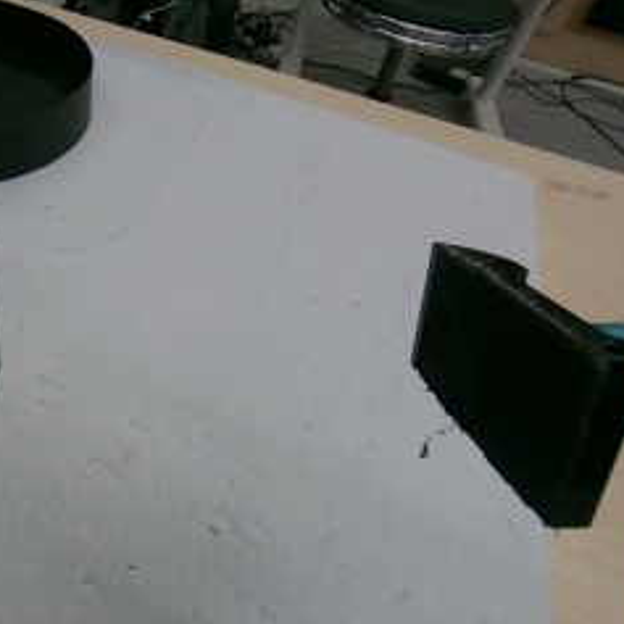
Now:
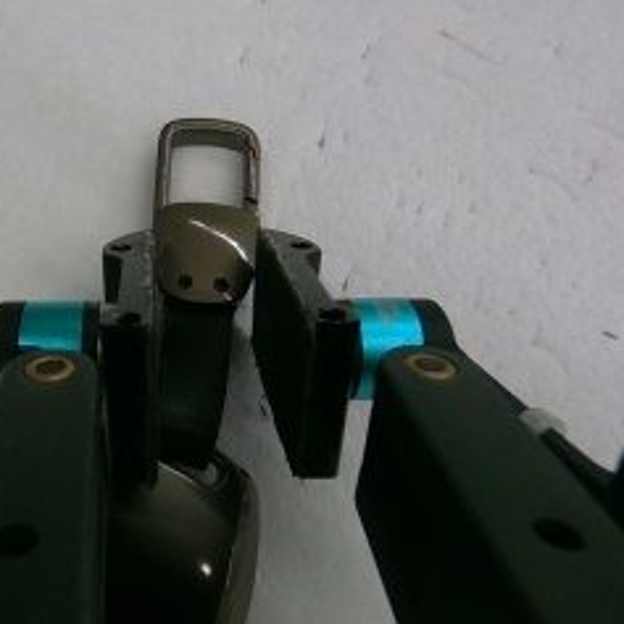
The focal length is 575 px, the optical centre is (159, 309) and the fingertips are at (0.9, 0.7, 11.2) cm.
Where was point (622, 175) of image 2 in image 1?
[145, 456]
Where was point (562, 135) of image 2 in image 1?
[110, 435]
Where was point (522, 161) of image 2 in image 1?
[84, 456]
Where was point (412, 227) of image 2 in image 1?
[9, 514]
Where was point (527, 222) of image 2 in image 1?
[84, 497]
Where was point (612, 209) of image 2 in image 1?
[138, 479]
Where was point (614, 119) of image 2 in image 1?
[143, 420]
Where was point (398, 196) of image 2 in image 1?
[2, 493]
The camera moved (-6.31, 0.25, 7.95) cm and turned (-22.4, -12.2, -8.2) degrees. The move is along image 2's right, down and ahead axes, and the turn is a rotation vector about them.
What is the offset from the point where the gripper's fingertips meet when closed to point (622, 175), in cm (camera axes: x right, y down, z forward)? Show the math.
In image 1: (145, 456)
Lens distortion: small
Without the rotation = (145, 456) rotated by (22.4, 12.2, 8.2) degrees = (264, 233)
Disparity in x = 264 - 622 = -358 px
Pixels from centre = 264 - 159 = 105 px
Depth = (focal length · move right - pixels from centre · move ahead) / disparity = (575 · (-6.31) - 105 · 7.95) / (-358) = (-3628.25 - 834.75) / (-358) = -4463 / (-358) = 12.5 cm
Right of the camera ≈ 10.2 cm
Down from the camera ≈ -3.0 cm
From the fingertips = (right, down, depth) - fingertips = (10.2, -3.0, 12.5) - (0.9, 0.7, 11.2) = (9.3, -3.7, 1.3) cm
Between the fingers? no
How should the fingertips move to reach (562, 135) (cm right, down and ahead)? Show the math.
In image 1: (110, 435)
Lens distortion: small
Without the rotation = (110, 435) rotated by (22.4, 12.2, 8.2) degrees = (233, 208)
Disparity in x = 233 - 562 = -329 px
Pixels from centre = 233 - 159 = 74 px
Depth = (focal length · move right - pixels from centre · move ahead) / disparity = (575 · (-6.31) - 74 · 7.95) / (-329) = (-3628.25 - 588.3) / (-329) = -4216.55 / (-329) = 12.8 cm
Right of the camera = (x - centre x) · depth / focal length = (562 - 159) · 12.8 / 575 = 9.0 cm
Down from the camera = (y - centre y) · depth / focal length = (135 - 309) · 12.8 / 575 = -3.9 cm
From the fingertips = (right, down, depth) - fingertips = (9.0, -3.9, 12.8) - (0.9, 0.7, 11.2) = (8.1, -4.6, 1.6) cm
Between the fingers? no
